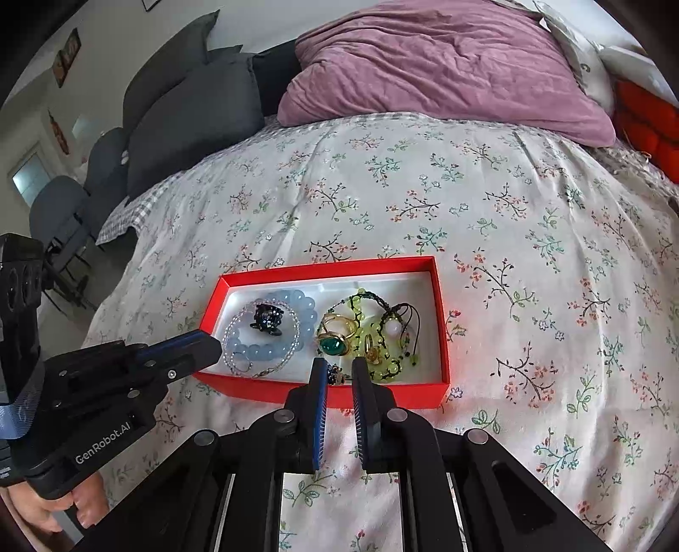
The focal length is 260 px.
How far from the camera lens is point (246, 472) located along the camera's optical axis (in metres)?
0.06

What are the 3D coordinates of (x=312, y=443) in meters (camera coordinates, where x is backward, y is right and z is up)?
(-0.072, -0.009, -0.044)

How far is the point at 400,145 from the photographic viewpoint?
0.31 m

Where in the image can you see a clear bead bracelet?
(236, 323)

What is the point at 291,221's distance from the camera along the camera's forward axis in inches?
12.33

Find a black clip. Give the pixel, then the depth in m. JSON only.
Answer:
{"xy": [267, 319], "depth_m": 0.184}

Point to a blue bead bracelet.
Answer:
(255, 350)

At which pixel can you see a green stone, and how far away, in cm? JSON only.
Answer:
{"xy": [333, 344], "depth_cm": 16.2}

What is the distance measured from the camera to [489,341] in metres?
0.18

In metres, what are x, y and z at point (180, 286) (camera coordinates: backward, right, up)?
(-0.306, -0.217, 0.017)

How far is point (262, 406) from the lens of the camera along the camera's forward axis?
0.19m

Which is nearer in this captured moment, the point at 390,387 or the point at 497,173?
the point at 390,387

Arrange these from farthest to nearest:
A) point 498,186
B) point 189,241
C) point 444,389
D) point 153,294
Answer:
1. point 189,241
2. point 153,294
3. point 498,186
4. point 444,389

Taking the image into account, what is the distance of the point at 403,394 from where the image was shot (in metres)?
0.14

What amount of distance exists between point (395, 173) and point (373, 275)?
17.8 centimetres

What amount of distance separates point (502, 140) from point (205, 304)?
1.518 feet

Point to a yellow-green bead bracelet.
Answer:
(382, 336)

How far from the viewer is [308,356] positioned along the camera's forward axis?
0.17m

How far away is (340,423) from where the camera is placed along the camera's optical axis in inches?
6.77

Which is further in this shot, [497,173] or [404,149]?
[404,149]

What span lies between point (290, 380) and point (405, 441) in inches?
4.39

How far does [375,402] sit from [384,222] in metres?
0.23

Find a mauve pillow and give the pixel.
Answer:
(446,64)
